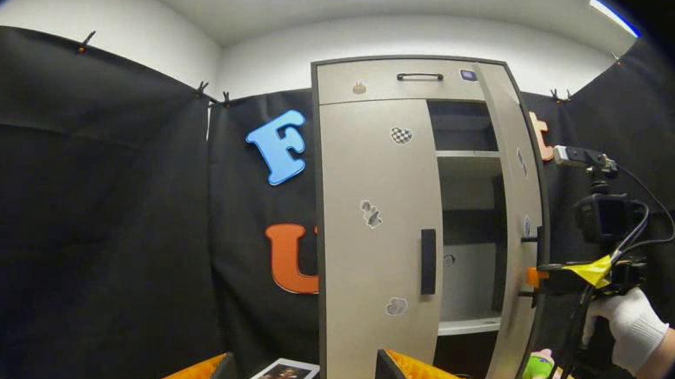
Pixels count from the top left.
Measure the straight-line distance from the shoe cabinet at (409, 76) to the spot at pixel (301, 140). Use a full sentence.
Measured point to point, the shoe cabinet at (409, 76) and the spot at pixel (301, 140) are 0.677 metres apart.
depth from camera for the shoe cabinet at (409, 76)
Use a full sentence.
Looking through the camera, the shoe cabinet at (409, 76) is about 0.659 metres away.
How far from the camera would you say the spot at pixel (354, 364) is? Use a full sentence.
From the lens, the spot at pixel (354, 364) is about 0.546 metres away.
